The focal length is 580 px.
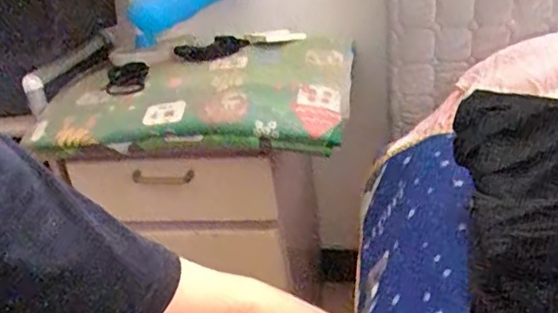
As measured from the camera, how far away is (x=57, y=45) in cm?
109.9

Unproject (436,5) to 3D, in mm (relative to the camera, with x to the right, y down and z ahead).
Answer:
(323, -312, 1194)

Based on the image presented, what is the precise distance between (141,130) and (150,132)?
0.067ft

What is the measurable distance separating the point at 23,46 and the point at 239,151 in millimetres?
463

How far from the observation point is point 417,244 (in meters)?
0.79

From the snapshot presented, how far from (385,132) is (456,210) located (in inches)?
23.26

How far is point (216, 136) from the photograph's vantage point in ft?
3.12

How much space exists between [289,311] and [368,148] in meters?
1.05

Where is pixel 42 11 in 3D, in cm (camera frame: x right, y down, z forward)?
(-44.2, -27.2, 108.5)

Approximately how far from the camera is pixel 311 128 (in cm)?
96.7

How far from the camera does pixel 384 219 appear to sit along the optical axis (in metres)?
0.91

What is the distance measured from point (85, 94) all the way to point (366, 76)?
64.5 centimetres

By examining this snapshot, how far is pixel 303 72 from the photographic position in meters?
1.08

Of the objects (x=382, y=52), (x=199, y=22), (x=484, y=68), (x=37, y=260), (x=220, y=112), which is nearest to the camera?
(x=37, y=260)

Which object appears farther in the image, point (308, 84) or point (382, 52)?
point (382, 52)

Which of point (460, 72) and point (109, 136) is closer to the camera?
point (109, 136)

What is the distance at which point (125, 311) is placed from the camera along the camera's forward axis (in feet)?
1.06

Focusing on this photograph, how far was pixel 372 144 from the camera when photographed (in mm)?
1401

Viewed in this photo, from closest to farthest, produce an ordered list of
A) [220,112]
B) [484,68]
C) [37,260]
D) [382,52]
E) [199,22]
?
[37,260] → [220,112] → [484,68] → [382,52] → [199,22]

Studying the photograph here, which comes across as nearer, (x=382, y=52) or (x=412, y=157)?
(x=412, y=157)

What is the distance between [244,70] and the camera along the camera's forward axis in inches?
43.71

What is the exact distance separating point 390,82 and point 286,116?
407 millimetres

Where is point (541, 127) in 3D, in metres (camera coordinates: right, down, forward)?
(0.304, -0.034, 0.671)
